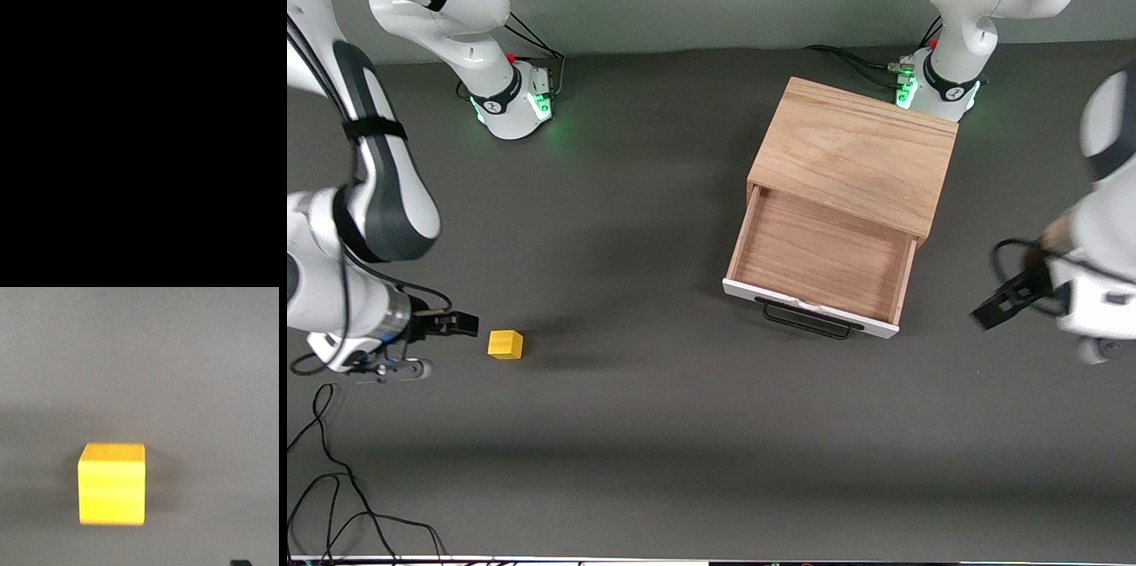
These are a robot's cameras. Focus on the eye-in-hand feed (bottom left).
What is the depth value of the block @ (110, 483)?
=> 0.288 m.
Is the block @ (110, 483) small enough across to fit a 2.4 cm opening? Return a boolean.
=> False
